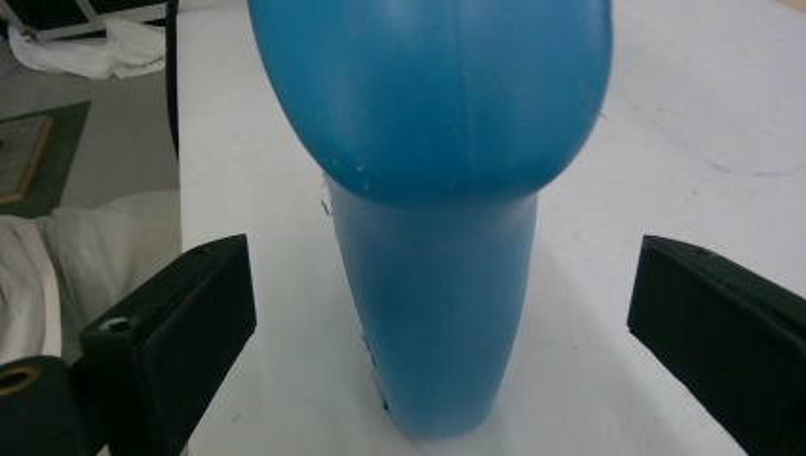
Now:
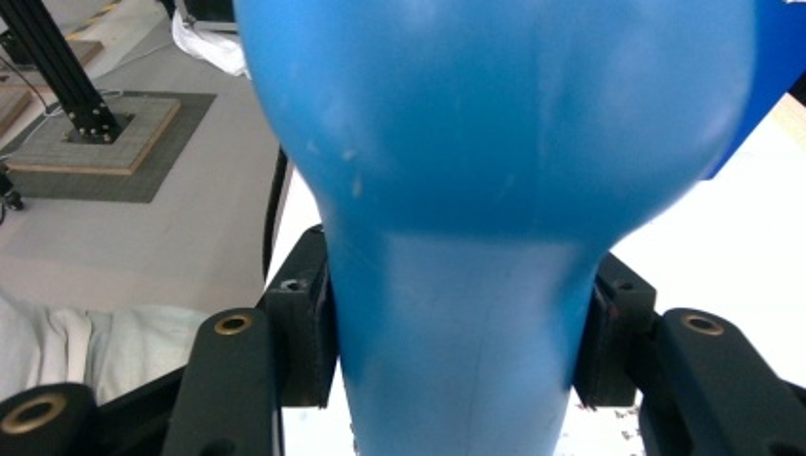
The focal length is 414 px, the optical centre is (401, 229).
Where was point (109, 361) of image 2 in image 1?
[59, 234]
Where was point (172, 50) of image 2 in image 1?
[22, 72]
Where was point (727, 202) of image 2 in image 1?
out of view
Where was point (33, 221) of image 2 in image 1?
out of view
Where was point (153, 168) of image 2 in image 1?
[45, 185]
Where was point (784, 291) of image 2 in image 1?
out of view
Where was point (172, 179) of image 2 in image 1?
[71, 189]
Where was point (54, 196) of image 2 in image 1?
out of view
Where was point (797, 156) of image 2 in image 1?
out of view
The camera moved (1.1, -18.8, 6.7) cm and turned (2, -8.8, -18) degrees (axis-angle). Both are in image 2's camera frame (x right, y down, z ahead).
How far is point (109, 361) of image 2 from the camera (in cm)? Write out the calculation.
In image 1: (59, 234)
Lens distortion: small
With the camera's turn undone = (59, 234) rotated by (-2, 8.8, 18) degrees = (166, 161)
Shift in y = 161 - 361 = -200 px
Pixels from centre = 161 - 229 = -68 px
Depth = (focal length · move down - pixels from centre · move ahead) / shift = (414 · (-18.8) - (-68) · 6.7) / (-200) = (-7783.2 - (-455.6)) / (-200) = -7327.6 / (-200) = 36.6 cm
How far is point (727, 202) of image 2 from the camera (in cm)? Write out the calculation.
In image 1: out of view, so can't triangulate
Depth ≈ 36.0 cm
